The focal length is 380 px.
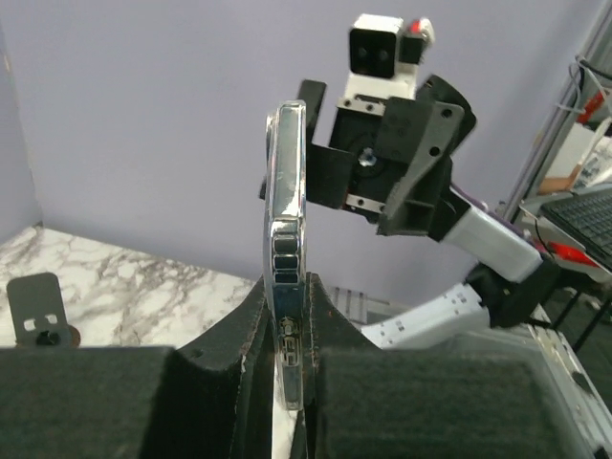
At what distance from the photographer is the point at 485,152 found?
2.274 feet

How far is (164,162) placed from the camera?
2.649 ft

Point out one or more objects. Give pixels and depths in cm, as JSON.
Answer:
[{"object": "laptop", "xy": [583, 216], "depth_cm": 60.8}]

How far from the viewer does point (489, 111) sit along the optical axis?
0.66 metres

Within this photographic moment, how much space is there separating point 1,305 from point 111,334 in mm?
215

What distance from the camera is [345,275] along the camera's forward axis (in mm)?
898

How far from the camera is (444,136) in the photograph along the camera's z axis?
0.27m

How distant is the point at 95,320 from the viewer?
700mm

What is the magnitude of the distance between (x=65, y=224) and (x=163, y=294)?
0.37 meters

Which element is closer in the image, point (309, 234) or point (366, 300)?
point (309, 234)

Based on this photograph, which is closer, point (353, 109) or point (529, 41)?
point (353, 109)

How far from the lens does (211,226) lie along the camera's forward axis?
87.1 centimetres

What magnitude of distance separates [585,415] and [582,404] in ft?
0.11

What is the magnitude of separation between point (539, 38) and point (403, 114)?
465 mm

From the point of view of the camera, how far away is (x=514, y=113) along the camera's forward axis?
0.65 meters

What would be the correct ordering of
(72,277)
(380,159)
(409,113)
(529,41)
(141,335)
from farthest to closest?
(72,277) → (141,335) → (529,41) → (380,159) → (409,113)

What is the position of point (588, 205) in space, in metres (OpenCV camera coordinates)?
(0.489, -0.051, 0.649)

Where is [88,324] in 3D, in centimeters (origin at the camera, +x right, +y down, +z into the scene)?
(-41.1, 16.8, 69.1)
